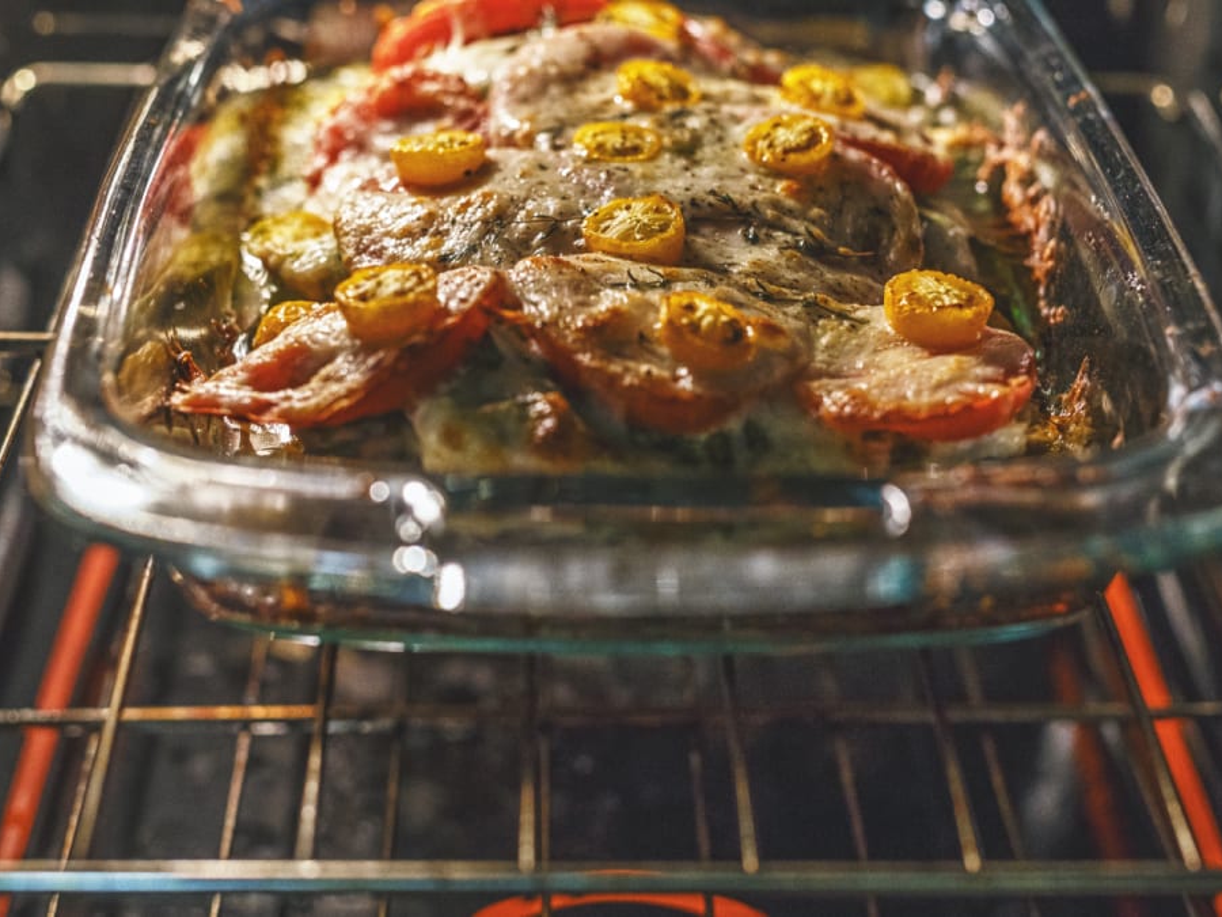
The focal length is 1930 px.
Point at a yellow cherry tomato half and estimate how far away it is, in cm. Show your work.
Pixel: (936, 309)
Opposite edges: (883, 298), (989, 318)
Apparent size = √((989 − 883)² + (318 − 298)²) = 108 px
Actual size ≈ 2.2 cm
Depth = focal length × actual size / apparent size = 1930 × 2.2 / 108 = 39.3 cm
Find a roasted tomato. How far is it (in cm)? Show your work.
Pixel: (349, 363)
Opposite edges: (177, 408), (507, 294)
Apparent size = √((507 − 177)² + (408 − 294)²) = 349 px
Actual size ≈ 6.7 cm
Depth = focal length × actual size / apparent size = 1930 × 6.7 / 349 = 37.1 cm
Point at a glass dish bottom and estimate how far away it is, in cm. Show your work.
Pixel: (621, 629)
Opposite edges: (190, 602), (1070, 622)
Apparent size = √((1070 − 190)² + (622 − 602)²) = 880 px
Actual size ≈ 16.6 cm
Depth = focal length × actual size / apparent size = 1930 × 16.6 / 880 = 36.4 cm
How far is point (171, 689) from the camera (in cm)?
51.6
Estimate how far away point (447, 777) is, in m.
0.492
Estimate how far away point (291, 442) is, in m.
0.381
